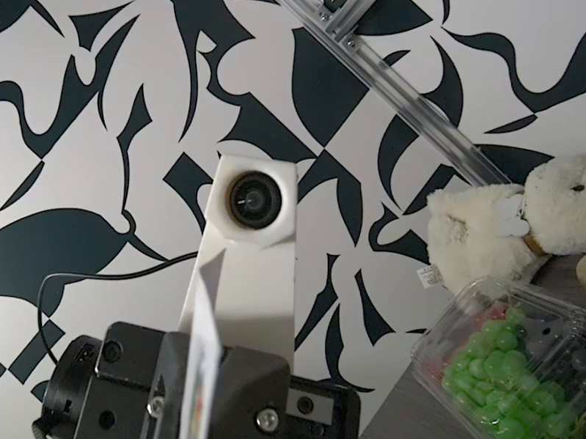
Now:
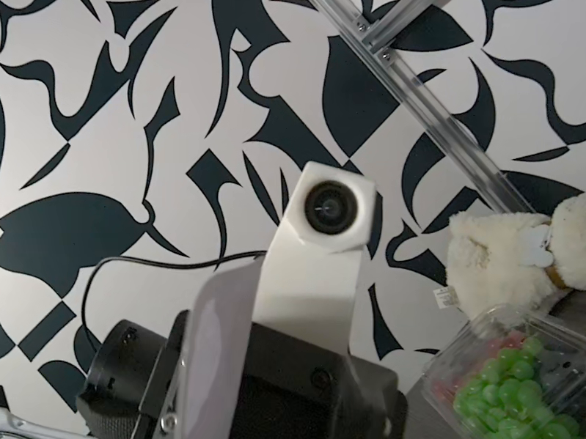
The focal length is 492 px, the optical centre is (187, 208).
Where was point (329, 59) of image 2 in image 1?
[295, 52]
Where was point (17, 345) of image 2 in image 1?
[7, 369]
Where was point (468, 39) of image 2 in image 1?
[427, 19]
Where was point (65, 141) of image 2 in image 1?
[39, 159]
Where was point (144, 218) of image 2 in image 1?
[125, 227]
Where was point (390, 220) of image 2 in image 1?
[370, 204]
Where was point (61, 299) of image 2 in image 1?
[48, 318]
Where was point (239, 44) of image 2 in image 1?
[205, 45]
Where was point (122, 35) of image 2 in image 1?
[87, 48]
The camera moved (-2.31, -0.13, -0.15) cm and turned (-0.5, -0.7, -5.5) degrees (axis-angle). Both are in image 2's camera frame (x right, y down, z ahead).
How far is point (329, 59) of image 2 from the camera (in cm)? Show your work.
Same point in image 1: (295, 52)
Lens distortion: small, but non-square pixels can throw off triangulation
Depth: about 82.2 cm
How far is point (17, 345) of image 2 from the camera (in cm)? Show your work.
Same point in image 1: (7, 369)
Lens distortion: small, but non-square pixels can throw off triangulation
Depth: about 75.5 cm
